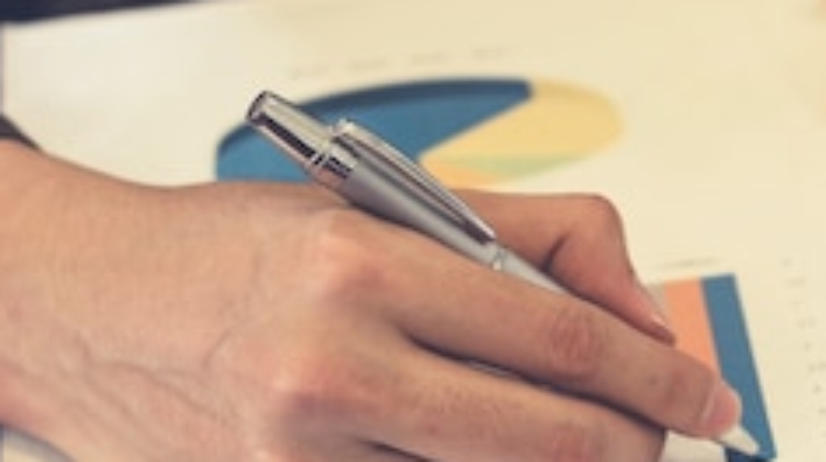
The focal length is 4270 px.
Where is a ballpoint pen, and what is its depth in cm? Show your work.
Position in the image: (404, 197)
Edges: (257, 96), (761, 449)
Size in pixels = √((761 − 257)² + (449 − 96)²) = 615 px
True size ≈ 11.8 cm
Depth = focal length × true size ÷ size in pixels = 4270 × 11.8 ÷ 615 = 81.9 cm
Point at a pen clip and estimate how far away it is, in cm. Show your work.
Position in the image: (414, 187)
Edges: (334, 127), (502, 253)
Size in pixels = √((502 − 334)² + (253 − 127)²) = 210 px
True size ≈ 4.1 cm
Depth = focal length × true size ÷ size in pixels = 4270 × 4.1 ÷ 210 = 83.4 cm
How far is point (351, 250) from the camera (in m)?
0.812
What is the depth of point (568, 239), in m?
0.842
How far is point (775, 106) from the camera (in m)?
0.967
